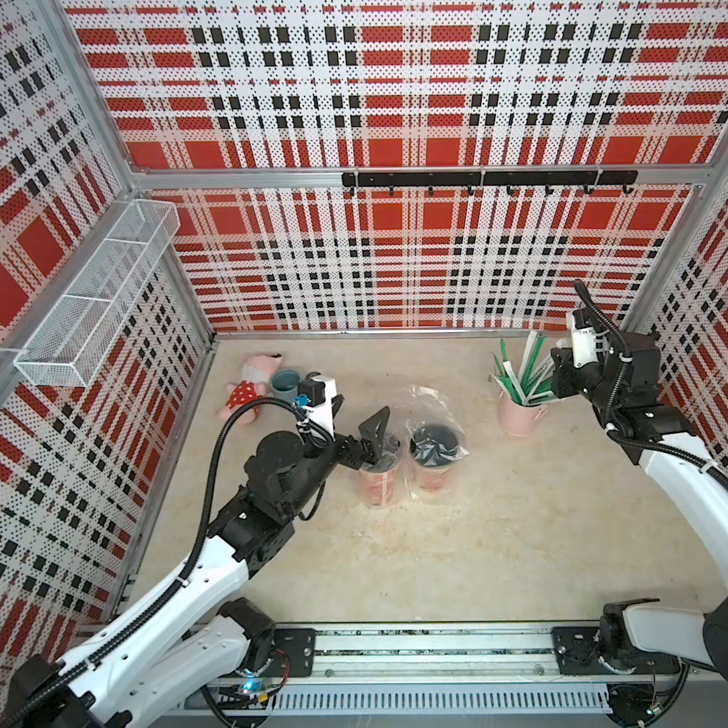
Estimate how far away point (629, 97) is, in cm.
81.6
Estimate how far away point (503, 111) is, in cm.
83.3
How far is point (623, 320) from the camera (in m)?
1.241
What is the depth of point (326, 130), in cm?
85.6
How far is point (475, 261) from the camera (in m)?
1.120
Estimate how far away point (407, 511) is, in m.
0.912
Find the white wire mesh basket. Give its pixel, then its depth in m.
(96, 293), 0.775 m
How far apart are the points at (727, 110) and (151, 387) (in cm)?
130.4
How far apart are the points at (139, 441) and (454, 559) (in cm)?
71.4
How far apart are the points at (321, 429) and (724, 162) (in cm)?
93.1
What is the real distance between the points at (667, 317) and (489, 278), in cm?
45.1
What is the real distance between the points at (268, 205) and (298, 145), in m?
0.161
